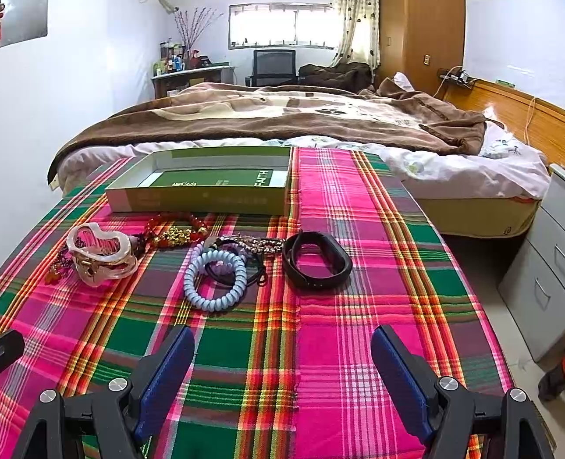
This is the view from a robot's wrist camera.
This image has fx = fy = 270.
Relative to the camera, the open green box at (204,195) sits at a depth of 298 mm.
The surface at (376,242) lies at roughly 268 mm from the camera.
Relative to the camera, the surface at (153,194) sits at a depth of 301 mm.
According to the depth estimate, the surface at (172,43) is 2201 mm from the camera.
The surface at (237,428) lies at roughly 122 mm from the camera.
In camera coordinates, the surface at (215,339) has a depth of 174 mm.
